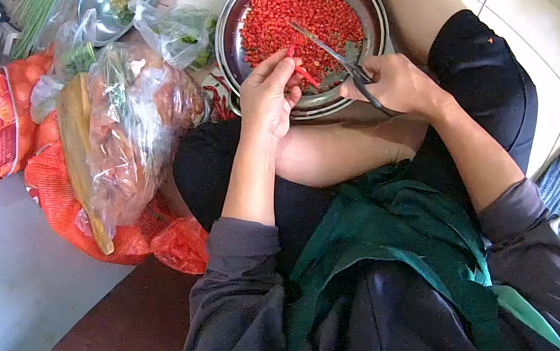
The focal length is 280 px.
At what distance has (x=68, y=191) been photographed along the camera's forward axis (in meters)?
0.482

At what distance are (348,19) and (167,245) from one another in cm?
54.8

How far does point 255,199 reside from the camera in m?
0.352

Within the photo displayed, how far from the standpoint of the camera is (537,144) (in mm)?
379

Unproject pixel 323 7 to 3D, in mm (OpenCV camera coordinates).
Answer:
(68, -289, 412)

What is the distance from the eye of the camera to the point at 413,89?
0.944ft

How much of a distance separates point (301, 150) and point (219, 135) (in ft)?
0.583

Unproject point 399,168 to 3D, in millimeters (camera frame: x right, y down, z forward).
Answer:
(183, -12, 403)

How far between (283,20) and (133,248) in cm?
52.5

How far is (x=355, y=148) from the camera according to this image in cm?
41.0

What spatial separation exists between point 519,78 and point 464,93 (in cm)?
8.3

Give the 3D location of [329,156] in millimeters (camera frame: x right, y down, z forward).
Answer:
(73, -28, 408)

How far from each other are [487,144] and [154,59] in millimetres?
499

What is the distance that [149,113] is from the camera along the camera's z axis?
0.389 m

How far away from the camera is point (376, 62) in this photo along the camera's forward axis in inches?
12.23

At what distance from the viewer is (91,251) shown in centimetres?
47.2

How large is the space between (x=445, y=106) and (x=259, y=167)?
23.8 centimetres

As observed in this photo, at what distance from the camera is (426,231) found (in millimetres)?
330
